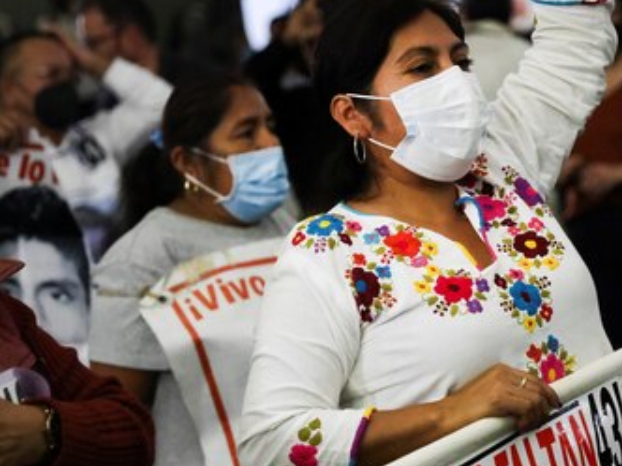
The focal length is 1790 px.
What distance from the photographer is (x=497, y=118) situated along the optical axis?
2.78m

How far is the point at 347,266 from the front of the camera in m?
2.39

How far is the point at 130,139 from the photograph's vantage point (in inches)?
216

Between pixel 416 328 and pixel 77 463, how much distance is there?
0.49 m

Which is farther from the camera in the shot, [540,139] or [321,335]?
[540,139]

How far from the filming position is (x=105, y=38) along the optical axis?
643 cm

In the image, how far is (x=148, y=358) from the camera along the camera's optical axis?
3462 mm

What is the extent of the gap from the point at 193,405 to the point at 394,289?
3.64ft

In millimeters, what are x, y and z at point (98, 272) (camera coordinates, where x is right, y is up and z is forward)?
(-428, -80, 3662)

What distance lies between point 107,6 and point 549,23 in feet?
12.3

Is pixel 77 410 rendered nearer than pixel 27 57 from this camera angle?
Yes

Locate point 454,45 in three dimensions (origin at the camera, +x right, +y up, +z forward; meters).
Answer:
(0.21, 0.27, 2.61)

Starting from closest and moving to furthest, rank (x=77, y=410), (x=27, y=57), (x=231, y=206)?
(x=77, y=410), (x=231, y=206), (x=27, y=57)

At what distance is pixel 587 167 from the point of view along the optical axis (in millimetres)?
5642

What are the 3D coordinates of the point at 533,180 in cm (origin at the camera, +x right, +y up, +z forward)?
(34, 8, 275)

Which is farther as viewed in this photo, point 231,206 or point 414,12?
point 231,206

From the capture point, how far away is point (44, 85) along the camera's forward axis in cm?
504

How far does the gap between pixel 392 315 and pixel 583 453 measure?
0.31 metres

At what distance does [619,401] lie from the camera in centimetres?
235

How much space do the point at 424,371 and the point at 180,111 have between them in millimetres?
1569

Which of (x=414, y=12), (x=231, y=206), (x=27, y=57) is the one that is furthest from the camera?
(x=27, y=57)

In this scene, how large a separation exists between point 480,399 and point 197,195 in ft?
5.45

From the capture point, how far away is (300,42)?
18.2 feet
